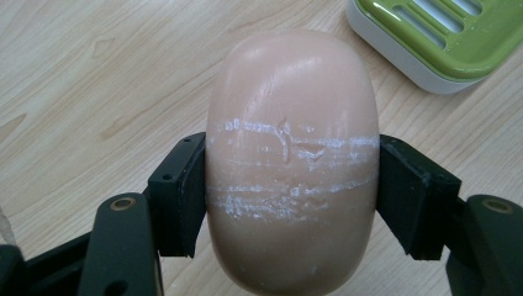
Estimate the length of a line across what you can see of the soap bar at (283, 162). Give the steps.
Actual size: about 4.9 cm
Edges: (206, 162), (378, 162)
Size in pixels = 378 - 206 = 172 px
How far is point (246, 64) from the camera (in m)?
0.075
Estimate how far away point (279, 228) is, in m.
0.071
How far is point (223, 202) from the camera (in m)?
0.073
